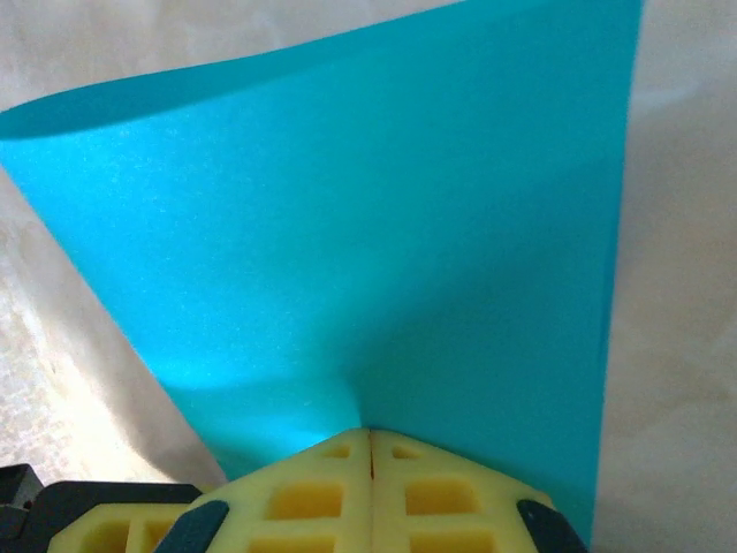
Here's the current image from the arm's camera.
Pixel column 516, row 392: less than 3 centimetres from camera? No.
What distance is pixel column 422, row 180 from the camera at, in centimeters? 6.6
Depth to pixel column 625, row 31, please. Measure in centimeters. 4.8
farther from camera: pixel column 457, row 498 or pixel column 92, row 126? pixel column 92, row 126
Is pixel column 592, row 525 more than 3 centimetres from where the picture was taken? Yes.
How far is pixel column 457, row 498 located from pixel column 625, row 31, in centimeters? 6.7
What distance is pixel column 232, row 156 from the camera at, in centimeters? 8.2
